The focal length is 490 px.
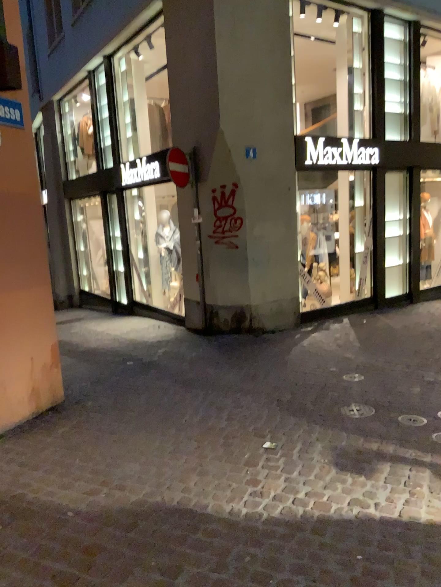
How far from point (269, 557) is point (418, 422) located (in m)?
1.94

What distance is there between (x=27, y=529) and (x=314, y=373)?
318 centimetres

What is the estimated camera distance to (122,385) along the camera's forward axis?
4672mm

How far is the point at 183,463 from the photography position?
308 cm

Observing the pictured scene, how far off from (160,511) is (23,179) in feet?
8.98

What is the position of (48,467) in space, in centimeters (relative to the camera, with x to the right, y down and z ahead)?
(-106, 112, 303)

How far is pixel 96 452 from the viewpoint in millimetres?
3254

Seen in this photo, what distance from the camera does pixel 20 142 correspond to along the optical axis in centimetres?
383

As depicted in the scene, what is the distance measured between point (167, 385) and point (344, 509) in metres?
2.44

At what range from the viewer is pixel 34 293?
4.00 metres

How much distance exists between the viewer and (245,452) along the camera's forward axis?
3232mm

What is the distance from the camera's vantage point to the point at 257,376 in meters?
4.92

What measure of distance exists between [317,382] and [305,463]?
1.67 meters

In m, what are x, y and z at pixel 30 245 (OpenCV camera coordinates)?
(-1.53, -0.34, 3.96)

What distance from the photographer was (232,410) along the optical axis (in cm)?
401

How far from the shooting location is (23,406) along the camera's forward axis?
12.6ft

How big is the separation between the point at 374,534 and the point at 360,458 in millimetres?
794

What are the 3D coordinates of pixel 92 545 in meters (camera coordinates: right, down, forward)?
(-0.59, 1.21, 2.28)
